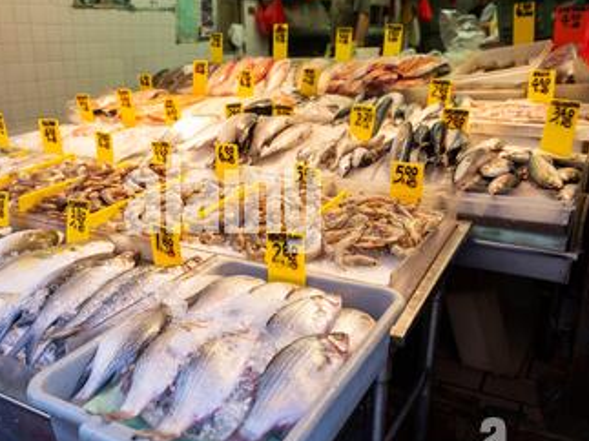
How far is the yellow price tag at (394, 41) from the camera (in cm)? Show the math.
Opposite edges: (394, 22), (391, 56)
Real size ~ 25.6 cm
Size in pixels = sqrt((394 - 391)**2 + (56 - 22)**2) = 34 px
Focal length ~ 570 px
Depth = focal length * real size / size in pixels = 570 * 25.6 / 34 = 429.2 cm
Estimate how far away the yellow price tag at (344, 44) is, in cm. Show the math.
Opposite edges: (345, 27), (344, 61)
Real size ~ 26.4 cm
Size in pixels = sqrt((345 - 344)**2 + (61 - 27)**2) = 34 px
Depth = focal length * real size / size in pixels = 570 * 26.4 / 34 = 442.6 cm
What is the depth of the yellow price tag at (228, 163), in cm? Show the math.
Opposite edges: (222, 142), (222, 179)
Real size ~ 18.6 cm
Size in pixels = 179 - 142 = 37 px
Depth = focal length * real size / size in pixels = 570 * 18.6 / 37 = 286.5 cm
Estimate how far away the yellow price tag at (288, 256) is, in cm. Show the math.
Opposite edges: (285, 232), (285, 282)
Real size ~ 15.6 cm
Size in pixels = 282 - 232 = 50 px
Depth = focal length * real size / size in pixels = 570 * 15.6 / 50 = 177.8 cm
